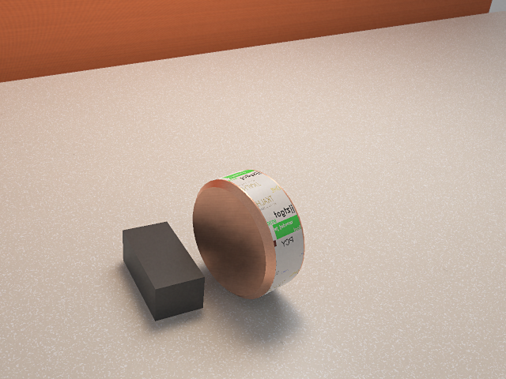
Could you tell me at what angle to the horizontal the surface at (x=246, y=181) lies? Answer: 2 degrees.
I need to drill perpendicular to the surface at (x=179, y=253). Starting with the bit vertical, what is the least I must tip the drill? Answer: 0 degrees.
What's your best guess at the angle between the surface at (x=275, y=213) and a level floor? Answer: 39 degrees.
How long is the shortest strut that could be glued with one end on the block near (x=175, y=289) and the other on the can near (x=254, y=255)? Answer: 0.011 m.
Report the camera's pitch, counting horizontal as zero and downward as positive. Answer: 30 degrees.
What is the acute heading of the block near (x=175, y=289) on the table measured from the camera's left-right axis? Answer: 62 degrees.
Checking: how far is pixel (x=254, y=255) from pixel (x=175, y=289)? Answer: 0.056 m.
